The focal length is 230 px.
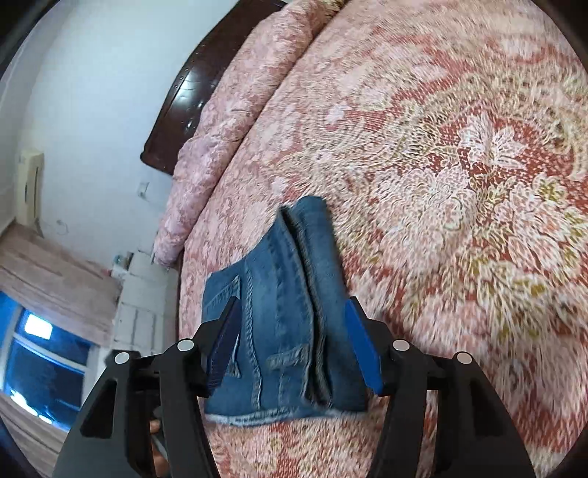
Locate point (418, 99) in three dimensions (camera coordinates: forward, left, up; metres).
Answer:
(0.160, -0.121, 0.142)

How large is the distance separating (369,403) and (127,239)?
252.8 cm

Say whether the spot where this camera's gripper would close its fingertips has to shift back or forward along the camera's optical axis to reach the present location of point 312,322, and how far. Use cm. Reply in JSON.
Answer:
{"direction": "forward", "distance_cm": 3.4}

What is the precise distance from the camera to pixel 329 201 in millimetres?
223

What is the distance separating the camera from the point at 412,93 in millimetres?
167

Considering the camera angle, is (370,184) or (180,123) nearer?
(370,184)

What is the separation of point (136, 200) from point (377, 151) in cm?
223.9

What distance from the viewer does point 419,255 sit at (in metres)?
0.128

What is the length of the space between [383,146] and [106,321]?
2.281 m

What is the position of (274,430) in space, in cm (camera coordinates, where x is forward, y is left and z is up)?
(16.9, 1.8, -18.3)

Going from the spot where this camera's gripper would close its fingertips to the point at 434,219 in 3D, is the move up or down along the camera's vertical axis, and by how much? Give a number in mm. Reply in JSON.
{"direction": "up", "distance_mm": 54}

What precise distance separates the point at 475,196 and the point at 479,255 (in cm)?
3.8

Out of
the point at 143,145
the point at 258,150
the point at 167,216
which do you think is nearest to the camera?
the point at 258,150

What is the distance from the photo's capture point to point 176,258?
1.041 metres

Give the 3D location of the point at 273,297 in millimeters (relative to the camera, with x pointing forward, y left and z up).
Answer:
(209, 19, -48)

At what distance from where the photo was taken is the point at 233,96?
1.053 metres

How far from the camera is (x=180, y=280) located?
819mm

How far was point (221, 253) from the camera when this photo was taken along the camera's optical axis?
452 mm

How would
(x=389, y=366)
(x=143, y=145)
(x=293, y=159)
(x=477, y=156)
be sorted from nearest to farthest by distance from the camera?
(x=389, y=366) → (x=477, y=156) → (x=293, y=159) → (x=143, y=145)

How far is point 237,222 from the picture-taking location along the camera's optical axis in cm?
43.9

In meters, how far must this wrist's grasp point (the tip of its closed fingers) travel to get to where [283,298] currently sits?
0.069

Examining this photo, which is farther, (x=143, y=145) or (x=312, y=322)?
(x=143, y=145)

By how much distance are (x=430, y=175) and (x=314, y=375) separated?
0.168 meters

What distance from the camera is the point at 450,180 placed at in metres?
0.123

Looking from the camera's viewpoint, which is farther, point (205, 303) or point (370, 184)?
point (205, 303)

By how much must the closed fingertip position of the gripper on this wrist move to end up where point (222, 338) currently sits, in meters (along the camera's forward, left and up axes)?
(-0.045, 0.030, -0.001)

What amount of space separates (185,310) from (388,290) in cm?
61.3
